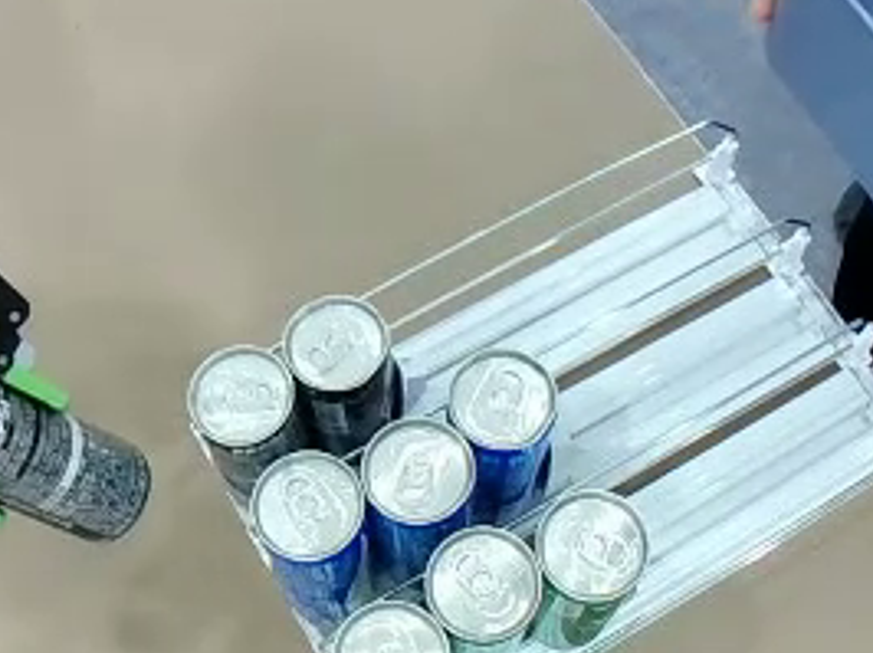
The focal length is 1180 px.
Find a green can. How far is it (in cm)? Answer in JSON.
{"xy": [595, 546], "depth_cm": 52.3}
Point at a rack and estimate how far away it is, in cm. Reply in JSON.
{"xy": [726, 401], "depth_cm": 69.4}
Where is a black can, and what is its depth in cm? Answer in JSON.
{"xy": [18, 451], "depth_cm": 47.2}
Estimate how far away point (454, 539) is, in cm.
52.2
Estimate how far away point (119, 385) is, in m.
0.695
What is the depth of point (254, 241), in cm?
72.6
